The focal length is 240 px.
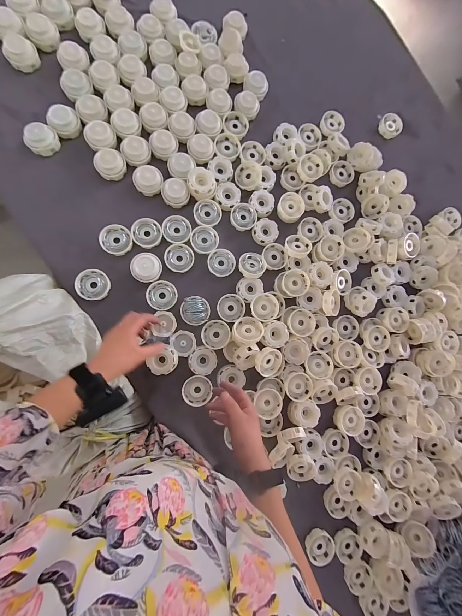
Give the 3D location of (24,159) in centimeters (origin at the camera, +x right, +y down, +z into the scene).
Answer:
(-46.0, -33.0, 53.3)

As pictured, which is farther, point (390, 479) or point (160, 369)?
point (390, 479)

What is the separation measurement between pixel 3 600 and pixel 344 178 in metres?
0.866

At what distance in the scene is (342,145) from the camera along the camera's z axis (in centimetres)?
63.5

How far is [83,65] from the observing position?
0.566m

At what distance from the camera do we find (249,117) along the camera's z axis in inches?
24.55

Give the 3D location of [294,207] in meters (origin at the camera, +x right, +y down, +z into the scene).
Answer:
(0.161, -0.254, 0.606)

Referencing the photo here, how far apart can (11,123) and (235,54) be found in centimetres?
56.5

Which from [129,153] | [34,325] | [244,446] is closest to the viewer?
[244,446]

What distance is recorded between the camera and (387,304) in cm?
65.9

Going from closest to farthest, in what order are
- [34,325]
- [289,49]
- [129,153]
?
[34,325] → [129,153] → [289,49]

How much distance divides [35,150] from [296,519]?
104.5 centimetres

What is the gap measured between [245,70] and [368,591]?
1303 millimetres

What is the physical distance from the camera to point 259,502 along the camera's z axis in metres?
0.343

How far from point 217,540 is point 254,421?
198mm

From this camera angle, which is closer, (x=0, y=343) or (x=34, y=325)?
(x=0, y=343)

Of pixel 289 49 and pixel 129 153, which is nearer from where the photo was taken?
pixel 129 153

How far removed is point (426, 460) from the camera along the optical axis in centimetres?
59.5

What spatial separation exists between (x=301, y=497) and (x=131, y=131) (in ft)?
3.179

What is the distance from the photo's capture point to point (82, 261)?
0.544 m

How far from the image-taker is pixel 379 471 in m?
0.593

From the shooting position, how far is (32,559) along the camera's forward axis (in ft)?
0.516

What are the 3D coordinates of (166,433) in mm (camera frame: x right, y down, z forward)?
(-128, 250, 478)
